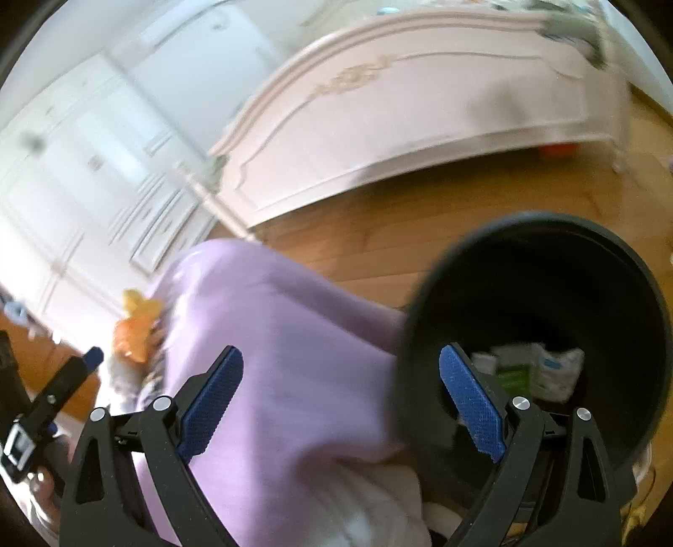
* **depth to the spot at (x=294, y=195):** 1150 mm
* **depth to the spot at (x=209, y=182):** 1147 mm
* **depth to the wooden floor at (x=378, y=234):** 1018 mm
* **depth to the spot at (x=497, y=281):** 271 mm
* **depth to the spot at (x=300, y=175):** 1041 mm
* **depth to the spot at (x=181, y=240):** 2114 mm
